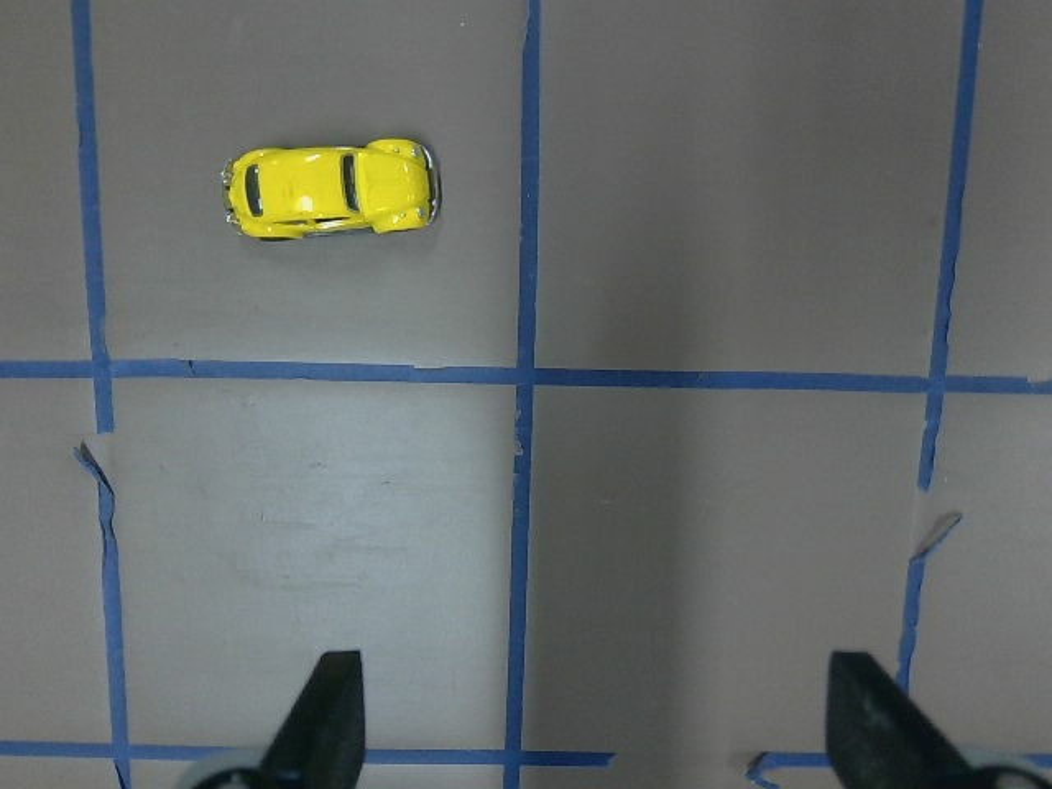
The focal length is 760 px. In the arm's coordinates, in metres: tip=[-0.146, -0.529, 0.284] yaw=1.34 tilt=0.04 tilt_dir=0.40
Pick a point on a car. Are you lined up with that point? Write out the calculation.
Car: pixel (283, 193)
Going straight down, the gripper lands at: (540, 428)
Error right in the picture ≈ -0.133 m
Error up in the picture ≈ 0.131 m
Picture right, in the arm's axes = (cos(yaw), sin(yaw)) = (cos(1.34), sin(1.34)) = (0.229, 0.973)
Picture up, in the arm's axes = (-sin(yaw), cos(yaw)) = (-0.973, 0.229)
Move = error right · picture right + error up · picture up = -0.133 · (0.229, 0.973) + 0.131 · (-0.973, 0.229) = (-0.158, -0.099) m
New position = tip + move = (-0.146, -0.529) + (-0.158, -0.099) = (-0.304, -0.628) m
Length of the move = √((-0.158)² + (-0.099)²) = 0.186 m
Lined up (within 0.02 m)? 0.186 ≥ 0.02, so no
